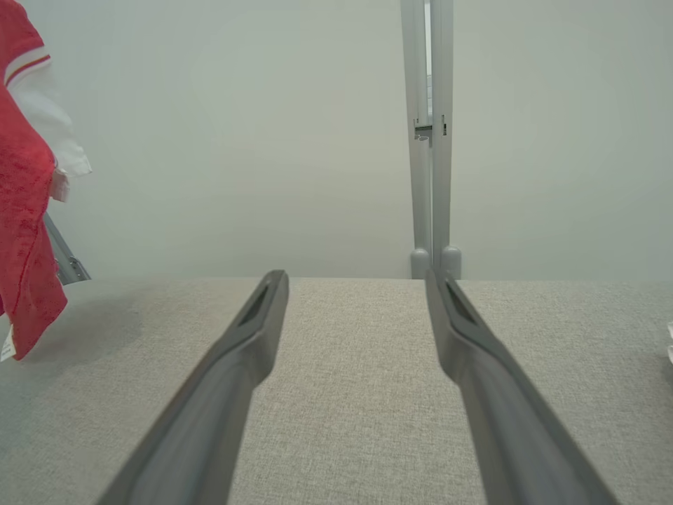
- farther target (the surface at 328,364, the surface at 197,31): The surface at 197,31
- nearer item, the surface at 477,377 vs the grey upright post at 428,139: The surface at 477,377
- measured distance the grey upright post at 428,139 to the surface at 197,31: 15 inches
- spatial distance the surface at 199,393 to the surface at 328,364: 10 inches
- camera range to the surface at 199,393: 3 inches
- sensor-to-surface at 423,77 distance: 18 inches
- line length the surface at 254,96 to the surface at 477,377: 22 inches
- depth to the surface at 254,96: 21 inches
